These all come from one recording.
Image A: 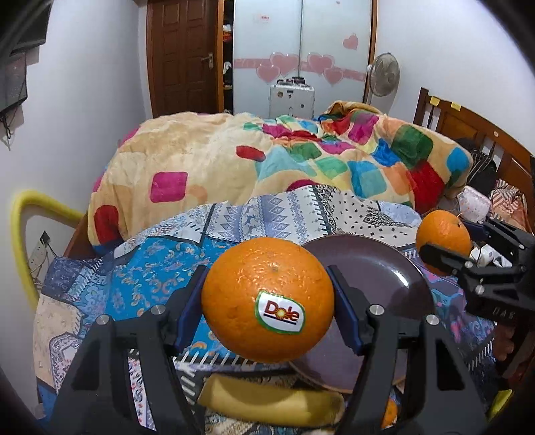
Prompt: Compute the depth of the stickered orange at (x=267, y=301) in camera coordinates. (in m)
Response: Its depth is about 0.077m.

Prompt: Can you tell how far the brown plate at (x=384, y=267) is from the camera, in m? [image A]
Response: It's roughly 0.227m from the lens.

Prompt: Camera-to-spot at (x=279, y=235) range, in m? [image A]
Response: Somewhere near 0.375m.

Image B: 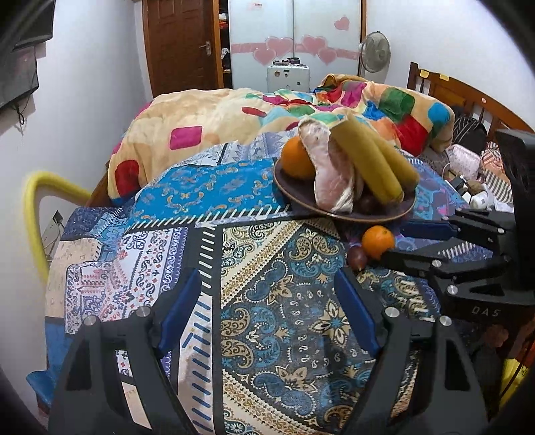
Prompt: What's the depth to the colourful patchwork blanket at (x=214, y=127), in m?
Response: Estimated at 0.512m.

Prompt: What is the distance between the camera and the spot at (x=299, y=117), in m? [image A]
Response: Depth: 1.517m.

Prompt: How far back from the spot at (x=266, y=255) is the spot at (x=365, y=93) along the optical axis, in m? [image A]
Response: Looks like 1.563m.

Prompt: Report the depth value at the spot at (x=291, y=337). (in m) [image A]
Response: Depth: 0.074m.

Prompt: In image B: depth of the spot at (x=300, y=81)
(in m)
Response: Looks like 1.444m.

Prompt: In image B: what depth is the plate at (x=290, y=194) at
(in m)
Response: Close to 0.229m.

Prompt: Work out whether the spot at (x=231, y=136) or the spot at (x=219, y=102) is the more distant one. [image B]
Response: Probably the spot at (x=219, y=102).

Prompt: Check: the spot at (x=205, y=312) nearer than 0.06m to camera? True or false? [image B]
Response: false

